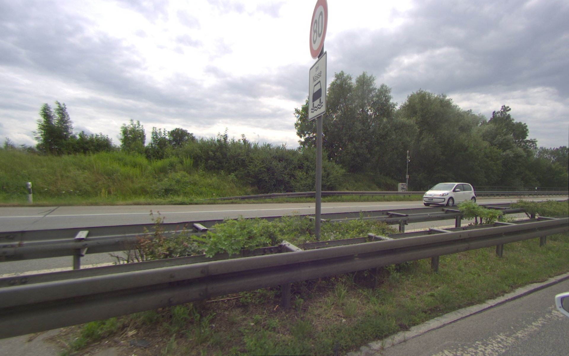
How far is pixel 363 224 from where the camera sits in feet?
15.9

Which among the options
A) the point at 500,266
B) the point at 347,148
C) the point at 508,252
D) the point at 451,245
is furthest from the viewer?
the point at 347,148

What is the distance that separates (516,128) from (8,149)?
83.2 metres

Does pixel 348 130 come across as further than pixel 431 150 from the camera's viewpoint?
No

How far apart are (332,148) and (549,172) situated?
64.0 metres

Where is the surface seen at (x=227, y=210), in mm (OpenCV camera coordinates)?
(-2513, 1226, 12449)

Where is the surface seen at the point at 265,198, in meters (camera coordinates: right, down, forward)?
(-1.35, 1.08, 18.31)

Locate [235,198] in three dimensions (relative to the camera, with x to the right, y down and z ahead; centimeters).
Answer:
(-302, 106, 1730)

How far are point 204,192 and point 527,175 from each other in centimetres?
7018

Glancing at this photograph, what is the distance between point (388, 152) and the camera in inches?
1366

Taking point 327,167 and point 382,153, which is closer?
point 327,167

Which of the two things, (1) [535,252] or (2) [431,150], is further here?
(2) [431,150]

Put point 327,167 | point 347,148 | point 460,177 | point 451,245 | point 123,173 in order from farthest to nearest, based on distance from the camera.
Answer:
point 460,177 > point 347,148 > point 327,167 > point 123,173 > point 451,245

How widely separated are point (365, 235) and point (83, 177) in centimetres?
1896

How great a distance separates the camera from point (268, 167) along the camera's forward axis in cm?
2411

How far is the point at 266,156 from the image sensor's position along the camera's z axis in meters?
23.5

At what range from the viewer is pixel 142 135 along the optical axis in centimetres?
2437

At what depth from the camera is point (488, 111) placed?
6774 centimetres

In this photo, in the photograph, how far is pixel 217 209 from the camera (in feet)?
40.4

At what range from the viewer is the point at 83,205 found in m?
12.4

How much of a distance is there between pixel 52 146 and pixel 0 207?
41.0ft

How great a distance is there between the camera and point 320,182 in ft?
81.0

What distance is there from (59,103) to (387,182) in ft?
103
